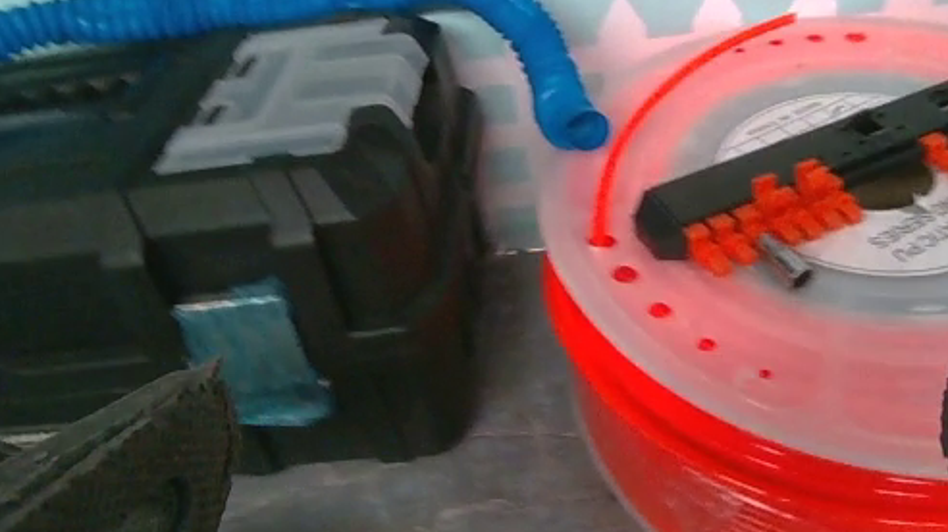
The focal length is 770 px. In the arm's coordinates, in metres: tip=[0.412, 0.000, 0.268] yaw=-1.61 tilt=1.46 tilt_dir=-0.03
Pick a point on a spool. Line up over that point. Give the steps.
Spool: pixel (875, 340)
Where the gripper would land: below the image
Error right in the image ≈ 0.098 m
Error up in the image ≈ 0.135 m
Image right, in the arm's axes = (cos(yaw), sin(yaw)) = (cos(-1.61), sin(-1.61)) = (-0.039, -0.999)
Image up, in the arm's axes = (-sin(yaw), cos(yaw)) = (0.999, -0.039)
Move = error right * image right + error up * image up = 0.098 * (-0.039, -0.999) + 0.135 * (0.999, -0.039) = (0.131, -0.103) m
Target = tip + move = (0.412, 0.000) + (0.131, -0.103) = (0.543, -0.103) m
Distance to move = sqrt(0.131^2 + (-0.103)^2) = 0.167 m
Lined up already (within 0.02 m)? 0.167 >= 0.02, so no
